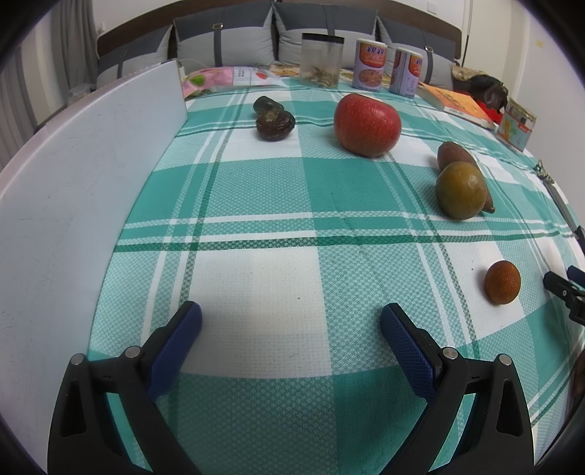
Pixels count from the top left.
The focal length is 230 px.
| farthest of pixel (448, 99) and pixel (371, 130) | pixel (448, 99) |
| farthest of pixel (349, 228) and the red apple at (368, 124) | red apple at (368, 124) |
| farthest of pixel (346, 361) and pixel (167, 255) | pixel (167, 255) |
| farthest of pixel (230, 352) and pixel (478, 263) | pixel (478, 263) |
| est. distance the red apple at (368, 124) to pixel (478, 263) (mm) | 147 |
